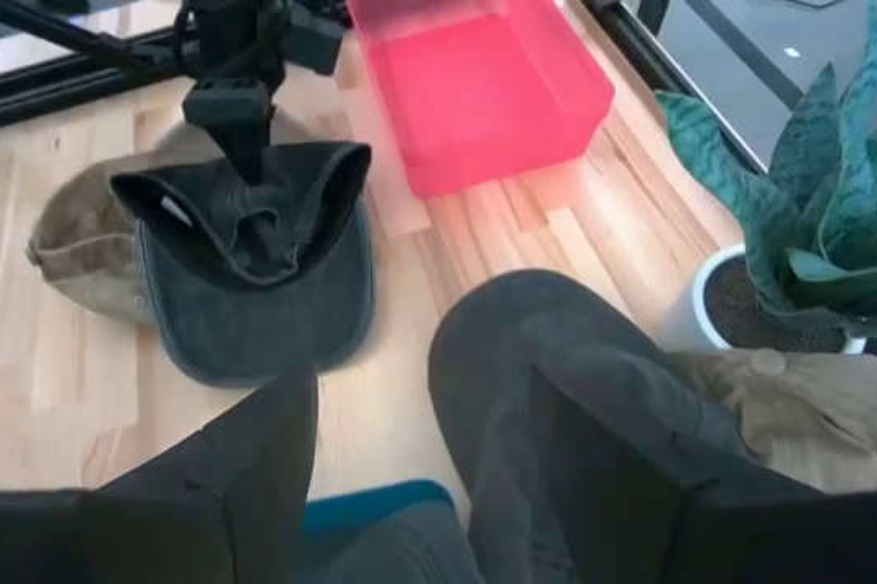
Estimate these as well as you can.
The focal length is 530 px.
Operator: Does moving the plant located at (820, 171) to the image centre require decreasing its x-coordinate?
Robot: yes
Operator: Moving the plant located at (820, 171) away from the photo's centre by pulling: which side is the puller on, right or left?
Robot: right
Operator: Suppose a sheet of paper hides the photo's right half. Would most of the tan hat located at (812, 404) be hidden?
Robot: yes
